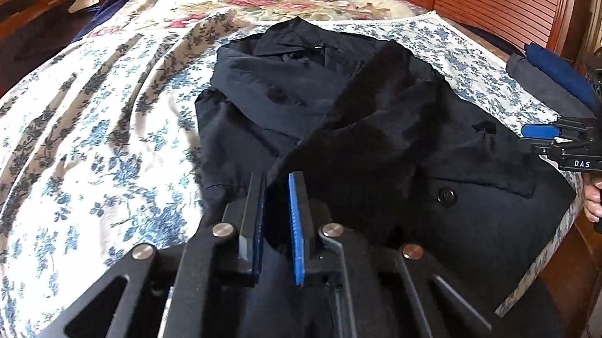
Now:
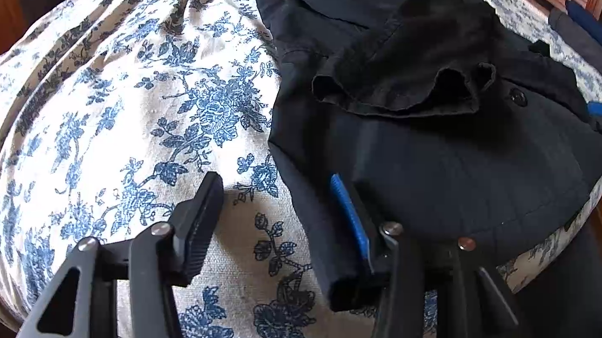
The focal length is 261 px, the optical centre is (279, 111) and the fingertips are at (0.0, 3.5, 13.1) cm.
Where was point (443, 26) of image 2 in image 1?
[377, 131]
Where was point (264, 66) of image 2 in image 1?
[191, 196]
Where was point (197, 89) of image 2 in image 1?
[138, 216]
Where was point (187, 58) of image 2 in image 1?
[133, 173]
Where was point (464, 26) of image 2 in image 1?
[401, 126]
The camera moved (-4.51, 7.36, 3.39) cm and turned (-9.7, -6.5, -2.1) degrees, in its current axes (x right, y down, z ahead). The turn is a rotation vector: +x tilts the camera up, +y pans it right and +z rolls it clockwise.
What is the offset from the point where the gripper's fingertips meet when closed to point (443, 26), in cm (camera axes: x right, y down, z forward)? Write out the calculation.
Match in image 1: (377, 131)
Lens distortion: too large to triangulate
Estimated depth ≈ 22.0 cm
Right of the camera ≈ 17.0 cm
Down from the camera ≈ -8.9 cm
Offset = (right, down, depth) - fingertips = (17.0, -8.9, 22.0) - (0.0, 3.5, 13.1) = (17.0, -12.4, 8.9) cm
Between the fingers? no
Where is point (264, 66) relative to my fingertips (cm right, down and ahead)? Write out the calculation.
Match in image 1: (191, 196)
Lens distortion: too large to triangulate
Estimated depth ≈ 21.0 cm
Right of the camera = (x - centre x) × depth / focal length = (264 - 279) × 21.0 / 261 = -1.2 cm
Down from the camera = (y - centre y) × depth / focal length = (66 - 111) × 21.0 / 261 = -3.6 cm
Offset = (right, down, depth) - fingertips = (-1.2, -3.6, 21.0) - (0.0, 3.5, 13.1) = (-1.2, -7.1, 7.9) cm
Between the fingers? no
